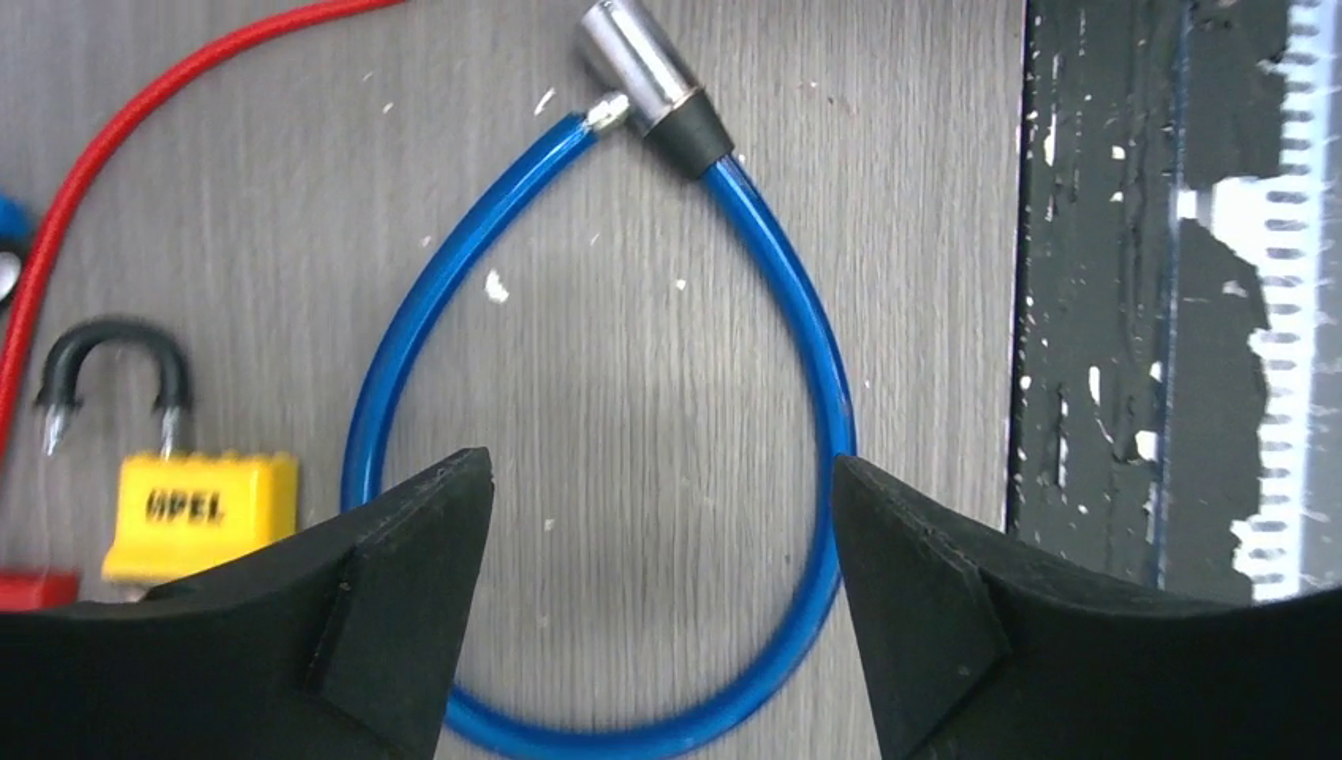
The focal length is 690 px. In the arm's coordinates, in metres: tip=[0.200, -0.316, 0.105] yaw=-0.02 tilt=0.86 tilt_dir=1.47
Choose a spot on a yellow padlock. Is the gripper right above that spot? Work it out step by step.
Yellow padlock: at (208, 507)
Spot straight below the gripper: (633, 430)
Gap right in the image ≈ -0.126 m
Gap up in the image ≈ -0.020 m
Image right, in the arm's axes = (cos(yaw), sin(yaw)) = (cos(-0.02), sin(-0.02)) = (1.000, -0.020)
Image up, in the arm's axes = (-sin(yaw), cos(yaw)) = (0.020, 1.000)
Move = gap right * image right + gap up * image up = -0.126 * (1.000, -0.020) + (-0.020) * (0.020, 1.000) = (-0.126, -0.017) m
Goal = tip + move = (0.200, -0.316) + (-0.126, -0.017) = (0.074, -0.333) m
Distance to move = sqrt((-0.126)^2 + (-0.017)^2) = 0.127 m
Lined up (within 0.02 m)? 0.127 >= 0.02, so no
